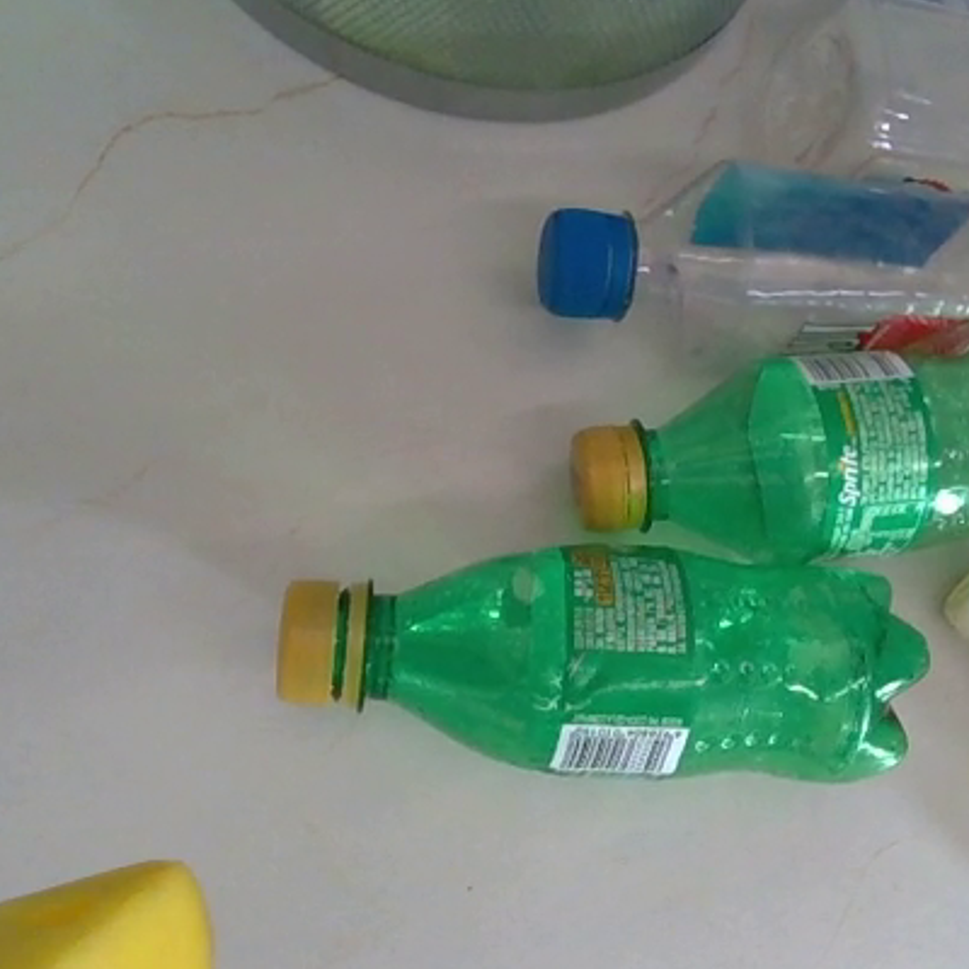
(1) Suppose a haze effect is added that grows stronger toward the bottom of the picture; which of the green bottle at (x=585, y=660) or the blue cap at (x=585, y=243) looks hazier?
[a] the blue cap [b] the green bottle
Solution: [b]
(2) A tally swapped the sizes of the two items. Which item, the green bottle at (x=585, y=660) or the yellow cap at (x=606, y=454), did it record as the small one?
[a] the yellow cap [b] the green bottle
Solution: [b]
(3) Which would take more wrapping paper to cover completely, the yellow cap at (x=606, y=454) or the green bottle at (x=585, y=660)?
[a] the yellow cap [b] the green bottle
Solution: [b]
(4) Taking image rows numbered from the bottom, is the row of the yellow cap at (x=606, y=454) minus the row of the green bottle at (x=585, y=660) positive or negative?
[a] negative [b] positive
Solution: [b]
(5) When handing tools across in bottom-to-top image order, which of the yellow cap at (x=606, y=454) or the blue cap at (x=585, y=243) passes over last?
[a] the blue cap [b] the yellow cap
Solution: [a]
